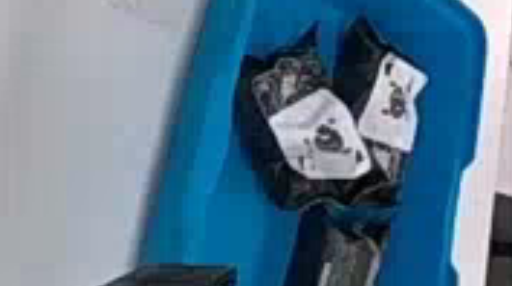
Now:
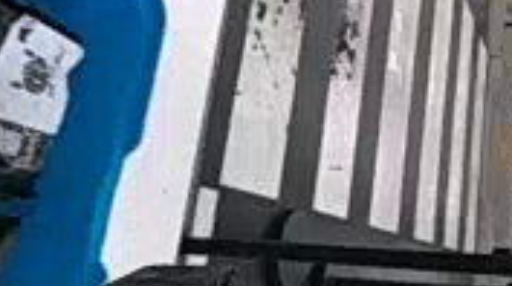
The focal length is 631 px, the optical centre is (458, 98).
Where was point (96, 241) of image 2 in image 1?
[447, 245]
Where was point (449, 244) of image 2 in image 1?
out of view
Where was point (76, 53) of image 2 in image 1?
[421, 81]
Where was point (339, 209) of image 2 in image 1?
out of view
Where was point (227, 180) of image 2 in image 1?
hidden
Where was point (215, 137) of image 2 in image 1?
hidden
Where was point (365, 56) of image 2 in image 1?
out of view
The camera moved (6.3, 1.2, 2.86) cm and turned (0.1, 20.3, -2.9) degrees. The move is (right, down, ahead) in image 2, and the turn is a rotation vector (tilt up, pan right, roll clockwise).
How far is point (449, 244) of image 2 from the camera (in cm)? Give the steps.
Same point in image 1: out of view, so can't triangulate
Depth ~ 544.3 cm
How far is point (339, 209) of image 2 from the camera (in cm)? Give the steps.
Same point in image 1: out of view, so can't triangulate
Depth ~ 299.7 cm
